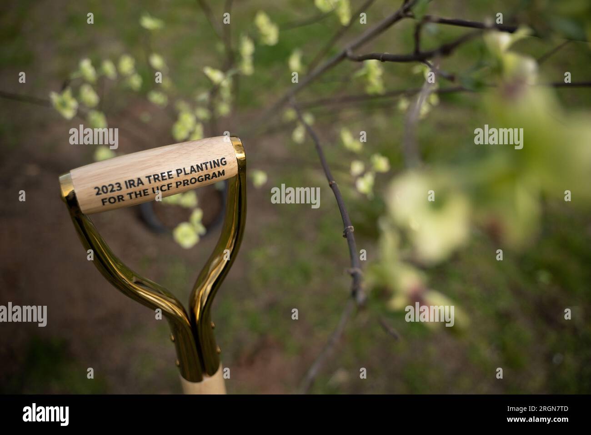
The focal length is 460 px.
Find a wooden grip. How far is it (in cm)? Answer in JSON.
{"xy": [153, 174], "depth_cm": 27.7}
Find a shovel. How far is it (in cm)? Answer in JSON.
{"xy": [157, 186], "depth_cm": 27.9}
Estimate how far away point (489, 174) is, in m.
0.155
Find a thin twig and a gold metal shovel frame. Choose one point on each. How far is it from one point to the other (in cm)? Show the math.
Thin twig: at (343, 214), depth ~ 32.4 cm
Gold metal shovel frame: at (157, 295), depth ~ 33.5 cm
Gap across the image ~ 14.5 cm
Depth gap = 33.5 - 32.4 = 1.1 cm
Distance = sqrt(gap across the image**2 + depth gap**2) = sqrt(14.5**2 + 1.1**2) = 14.5 cm
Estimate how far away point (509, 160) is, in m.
0.155
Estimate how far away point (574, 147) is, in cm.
14.8
